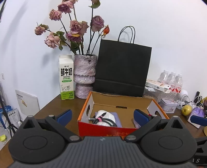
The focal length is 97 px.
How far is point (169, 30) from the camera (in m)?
0.426
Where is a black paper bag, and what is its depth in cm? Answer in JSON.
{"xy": [123, 69], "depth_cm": 45.5}
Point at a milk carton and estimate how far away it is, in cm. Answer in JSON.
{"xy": [66, 77], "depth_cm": 46.2}
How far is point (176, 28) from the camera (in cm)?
40.7
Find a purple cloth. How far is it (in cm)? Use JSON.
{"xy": [117, 116], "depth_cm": 40.6}
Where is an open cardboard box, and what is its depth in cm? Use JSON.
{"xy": [103, 130], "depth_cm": 26.2}
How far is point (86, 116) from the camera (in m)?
0.332
